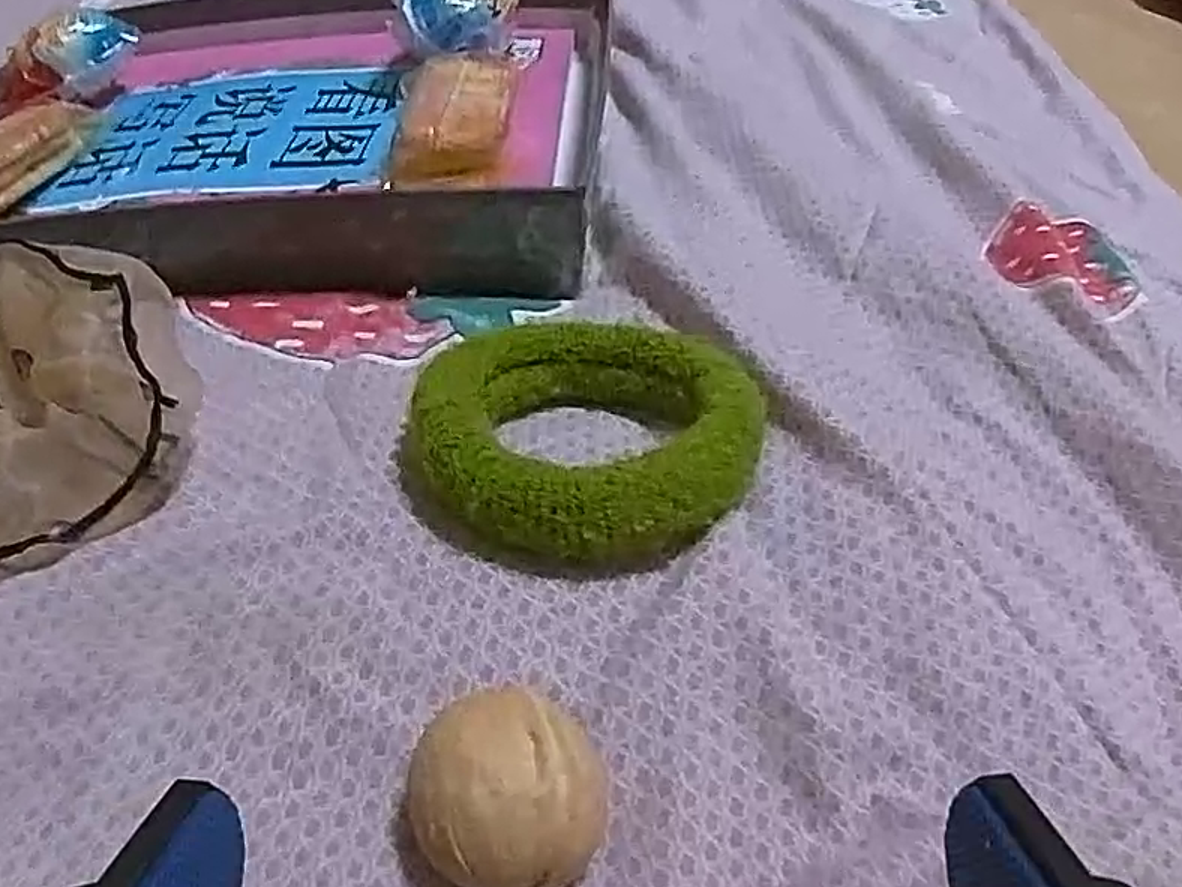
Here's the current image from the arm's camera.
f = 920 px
Is the tan walnut-like ball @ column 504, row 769 or the green scrunchie bigger in real life?
(A) the tan walnut-like ball (B) the green scrunchie
=> (B)
The tan walnut-like ball @ column 504, row 769 needs to end up where the green scrunchie @ column 647, row 505 is; how far left/right, up/down and forward/back should it go by the camera's axes?
(A) left 2.4cm, up 4.2cm, forward 4.3cm (B) right 2.4cm, down 4.2cm, forward 4.3cm (C) left 2.4cm, down 4.2cm, forward 4.3cm (D) right 2.4cm, up 4.2cm, forward 4.3cm
=> (D)
